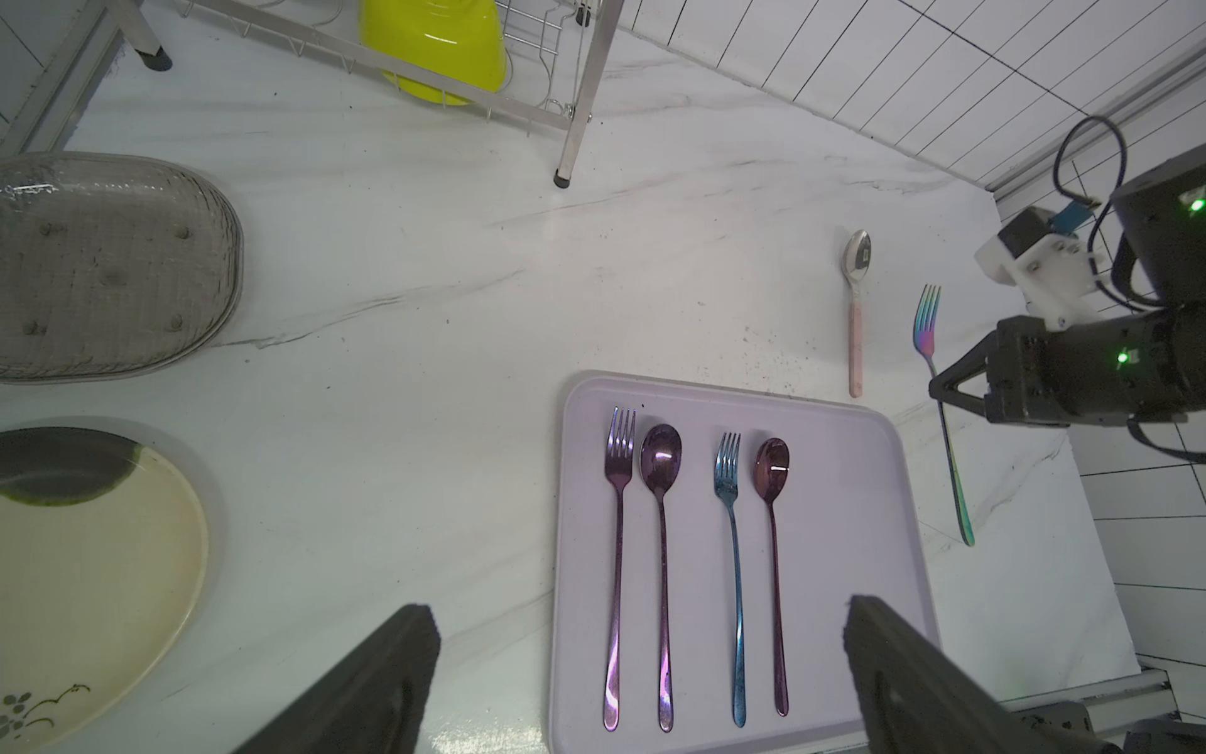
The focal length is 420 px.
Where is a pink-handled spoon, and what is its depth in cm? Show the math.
Pixel: (857, 340)
Opposite edges: (848, 385), (857, 230)
Size in pixels = √((857 - 848)² + (385 - 230)²) = 155 px
Actual size ≈ 19.4 cm
Depth = focal length · actual size / size in pixels = 420 · 19.4 / 155 = 52.6 cm
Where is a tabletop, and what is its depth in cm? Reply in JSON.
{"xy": [456, 325], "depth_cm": 34.0}
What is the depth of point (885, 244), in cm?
58.6
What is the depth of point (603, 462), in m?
0.350
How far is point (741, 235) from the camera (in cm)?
48.6
